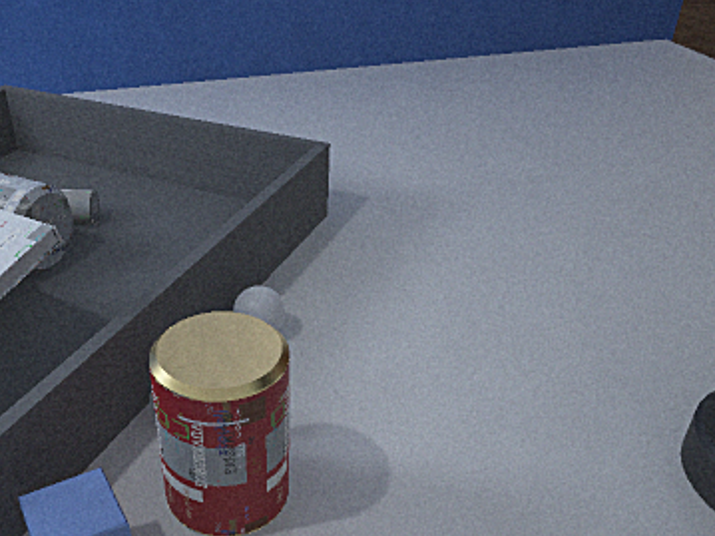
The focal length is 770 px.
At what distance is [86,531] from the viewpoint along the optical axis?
35.3 cm

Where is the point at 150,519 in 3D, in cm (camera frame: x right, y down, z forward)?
(-12.0, 14.6, 42.7)

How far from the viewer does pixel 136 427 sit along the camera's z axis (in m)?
0.491

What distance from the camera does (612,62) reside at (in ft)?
3.983

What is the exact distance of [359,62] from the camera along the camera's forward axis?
116.7cm

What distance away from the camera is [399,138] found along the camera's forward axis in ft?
3.077

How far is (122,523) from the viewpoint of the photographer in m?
0.359

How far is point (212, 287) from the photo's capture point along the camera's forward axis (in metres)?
0.564

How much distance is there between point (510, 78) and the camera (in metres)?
1.140

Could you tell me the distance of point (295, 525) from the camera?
0.433 meters
